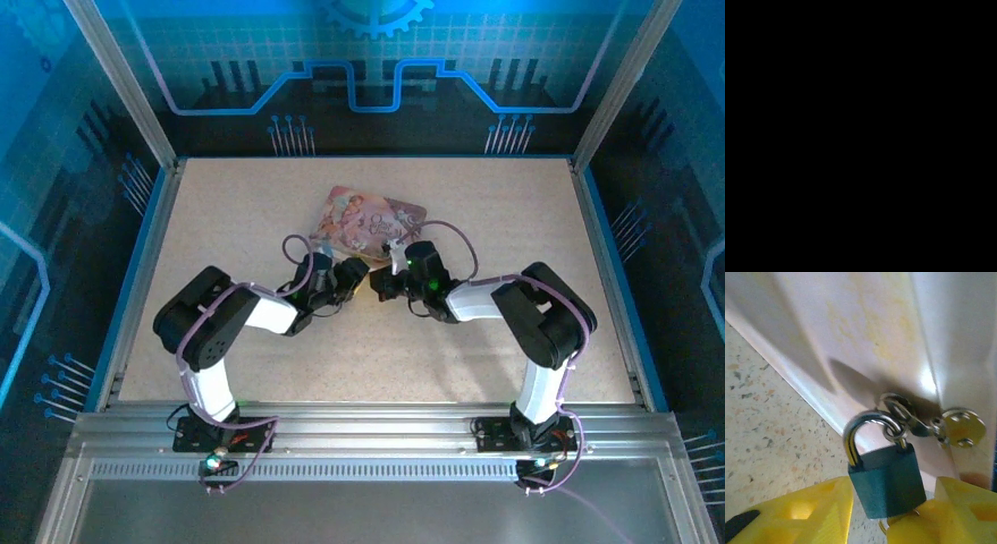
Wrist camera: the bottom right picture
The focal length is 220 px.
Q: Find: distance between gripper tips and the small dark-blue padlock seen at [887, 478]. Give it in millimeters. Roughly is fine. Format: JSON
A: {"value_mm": 18}
